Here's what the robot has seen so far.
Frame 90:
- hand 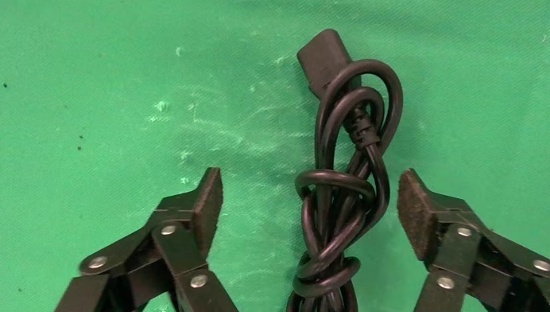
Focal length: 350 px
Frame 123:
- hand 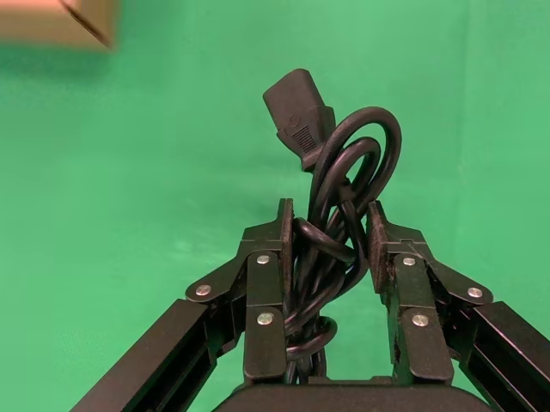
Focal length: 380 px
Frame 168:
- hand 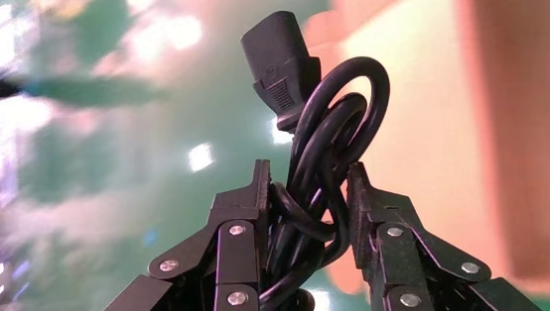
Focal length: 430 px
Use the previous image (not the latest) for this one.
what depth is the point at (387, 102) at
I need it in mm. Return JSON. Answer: {"result_mm": 275}
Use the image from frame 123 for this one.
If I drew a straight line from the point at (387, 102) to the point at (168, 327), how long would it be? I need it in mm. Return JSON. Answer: {"result_mm": 237}
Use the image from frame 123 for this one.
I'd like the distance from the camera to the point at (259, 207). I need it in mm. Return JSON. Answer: {"result_mm": 281}
